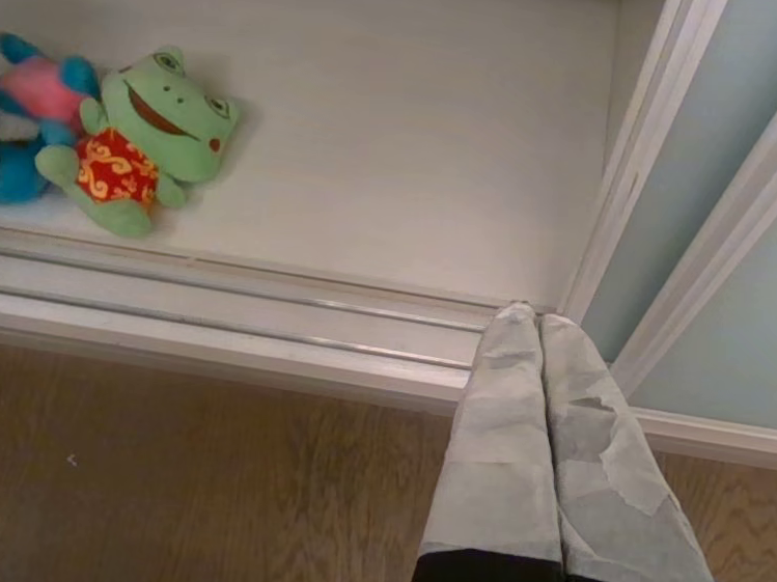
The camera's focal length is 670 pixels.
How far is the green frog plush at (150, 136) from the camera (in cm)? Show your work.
Physical size ≈ 17.4 cm
Edge pixels: (84, 209), (197, 85)
Apparent size = √((197 − 84)² + (209 − 85)²) = 168 px
Depth = focal length × physical size ÷ apparent size = 670 × 17.4 ÷ 168 = 69.4 cm
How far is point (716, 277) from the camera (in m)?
0.403
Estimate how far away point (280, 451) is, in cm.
73.8
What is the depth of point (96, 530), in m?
0.694
